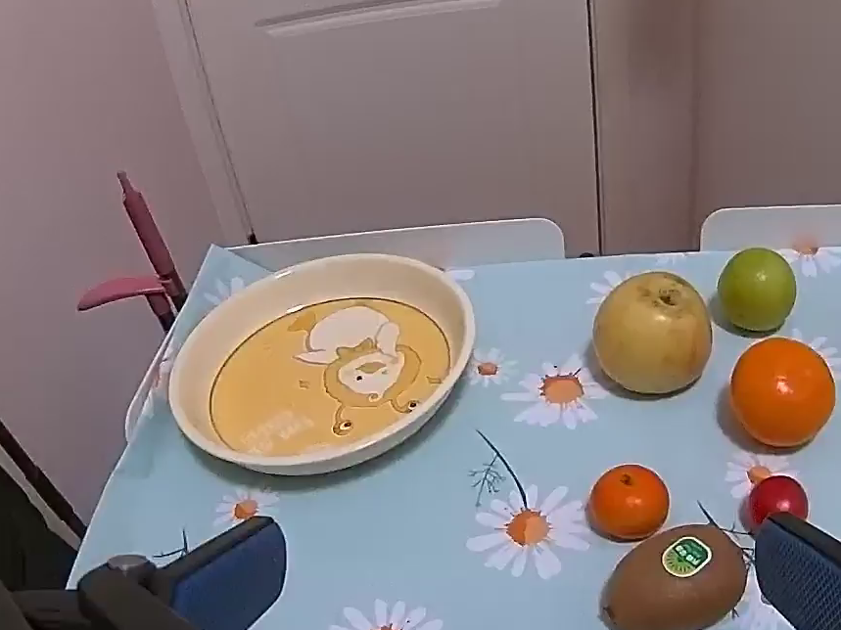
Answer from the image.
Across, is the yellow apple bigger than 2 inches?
yes
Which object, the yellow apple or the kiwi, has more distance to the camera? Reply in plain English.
Ranking the yellow apple and the kiwi by depth, the farther comes out as the yellow apple.
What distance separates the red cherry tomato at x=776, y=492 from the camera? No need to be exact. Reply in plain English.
The distance between the camera and the red cherry tomato at x=776, y=492 comes out to 13 inches.
